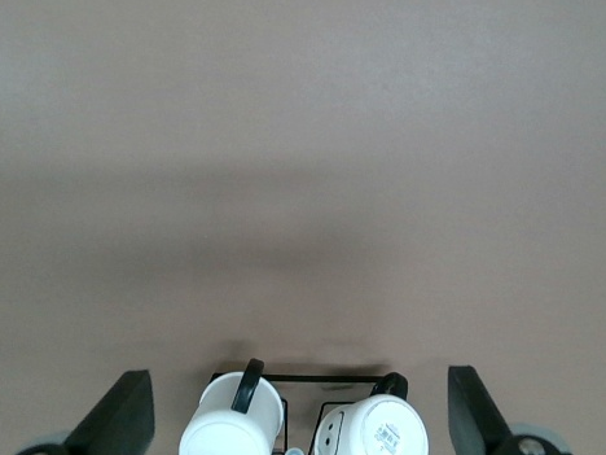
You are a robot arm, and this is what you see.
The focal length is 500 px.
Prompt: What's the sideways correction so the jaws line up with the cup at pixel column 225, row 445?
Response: 9.2 cm left

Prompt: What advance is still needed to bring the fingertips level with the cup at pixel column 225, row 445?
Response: ~29.7 cm

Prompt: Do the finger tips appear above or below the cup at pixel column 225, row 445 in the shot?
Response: above

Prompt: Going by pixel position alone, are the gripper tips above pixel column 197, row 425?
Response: yes

